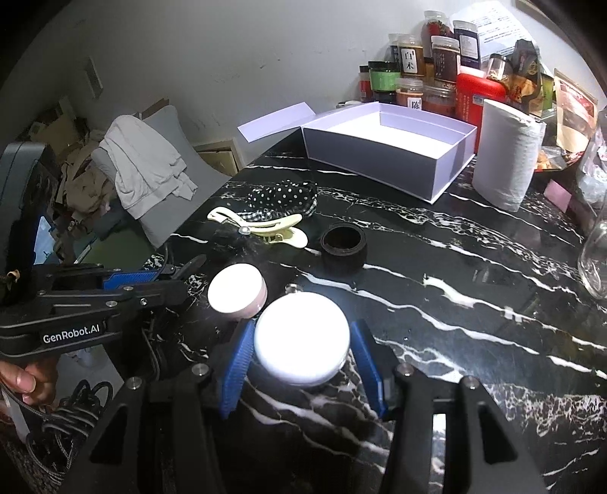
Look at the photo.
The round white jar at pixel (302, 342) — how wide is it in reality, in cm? 4.6 centimetres wide.
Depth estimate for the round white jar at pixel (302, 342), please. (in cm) Estimated at 10.3 centimetres.
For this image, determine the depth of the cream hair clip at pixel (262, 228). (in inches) I'd say 9.1 inches.
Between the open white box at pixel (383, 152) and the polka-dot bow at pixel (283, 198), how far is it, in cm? Estimated: 13.9 centimetres.
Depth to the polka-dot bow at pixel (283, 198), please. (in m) I'd say 0.231 metres.
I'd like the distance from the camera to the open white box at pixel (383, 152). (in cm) Its depth is about 25.0 centimetres.
